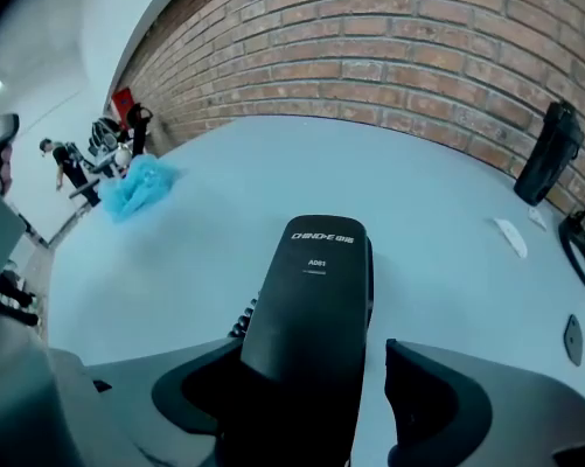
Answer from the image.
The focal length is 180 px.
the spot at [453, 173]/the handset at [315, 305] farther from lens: The spot at [453, 173]
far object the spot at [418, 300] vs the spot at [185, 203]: The spot at [185, 203]
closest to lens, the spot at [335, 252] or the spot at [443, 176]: The spot at [335, 252]
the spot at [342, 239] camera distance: 4 in
